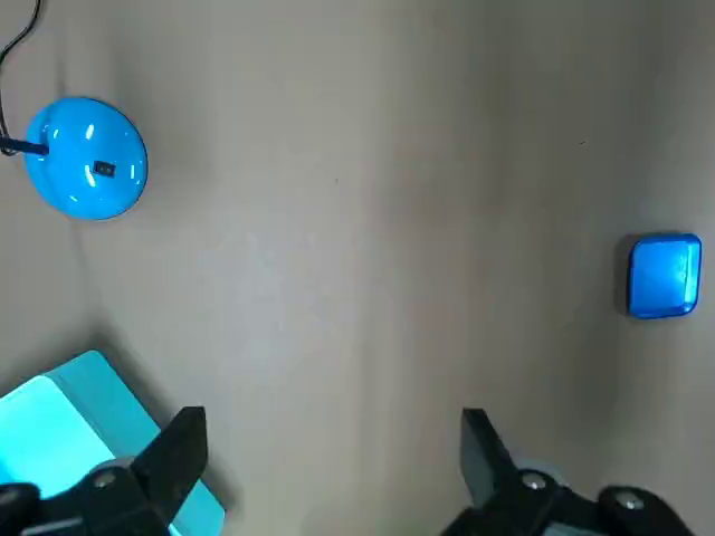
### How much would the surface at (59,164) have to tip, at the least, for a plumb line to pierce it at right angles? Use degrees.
5 deg

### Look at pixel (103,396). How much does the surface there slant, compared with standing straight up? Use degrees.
1 deg

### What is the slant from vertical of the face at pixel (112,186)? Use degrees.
70 deg

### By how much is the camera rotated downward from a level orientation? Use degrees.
79 deg

